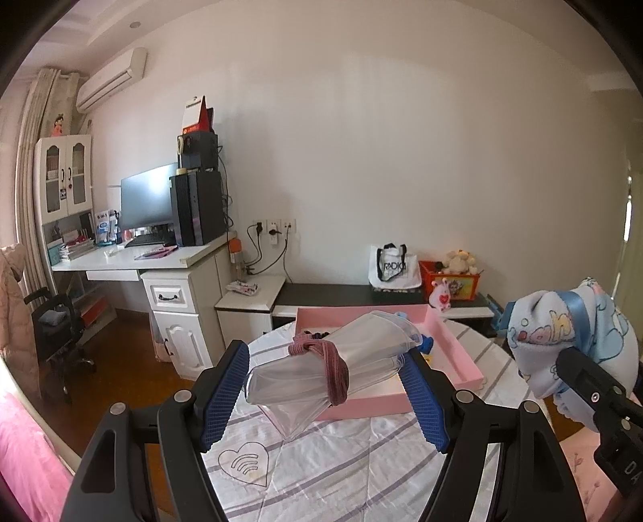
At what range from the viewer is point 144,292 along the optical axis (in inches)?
71.03

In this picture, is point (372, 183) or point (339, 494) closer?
point (339, 494)

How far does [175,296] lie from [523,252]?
2.281 metres

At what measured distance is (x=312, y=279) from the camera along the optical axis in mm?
1663

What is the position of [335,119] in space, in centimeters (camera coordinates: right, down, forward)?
(4.4, -95.2, 127.2)

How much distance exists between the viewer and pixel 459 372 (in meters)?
0.435

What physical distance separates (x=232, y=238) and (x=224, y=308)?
0.465 metres

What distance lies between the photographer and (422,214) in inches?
57.49

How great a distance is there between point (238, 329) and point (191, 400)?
1.397 m

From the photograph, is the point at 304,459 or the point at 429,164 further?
the point at 429,164

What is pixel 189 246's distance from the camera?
1253 mm

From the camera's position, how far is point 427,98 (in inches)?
46.13

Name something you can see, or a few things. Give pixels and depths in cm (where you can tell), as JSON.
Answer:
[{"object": "low dark cabinet", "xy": [362, 293], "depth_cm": 151.5}, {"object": "tote bag", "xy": [392, 267], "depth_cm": 145.1}, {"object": "rolled clear plastic bag", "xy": [354, 361]}, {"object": "maroon hair band", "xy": [329, 361]}, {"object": "office chair", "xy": [56, 329]}, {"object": "monitor", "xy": [147, 203], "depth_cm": 136.2}]

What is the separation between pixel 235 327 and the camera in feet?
4.496

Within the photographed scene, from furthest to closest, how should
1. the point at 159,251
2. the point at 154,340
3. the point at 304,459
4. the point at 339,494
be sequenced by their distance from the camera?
the point at 154,340, the point at 159,251, the point at 304,459, the point at 339,494

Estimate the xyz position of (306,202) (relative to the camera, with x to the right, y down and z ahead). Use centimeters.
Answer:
(-12.6, -47.5, 147.5)

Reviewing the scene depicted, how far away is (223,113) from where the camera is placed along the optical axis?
1265mm

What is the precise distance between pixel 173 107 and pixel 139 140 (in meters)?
0.388
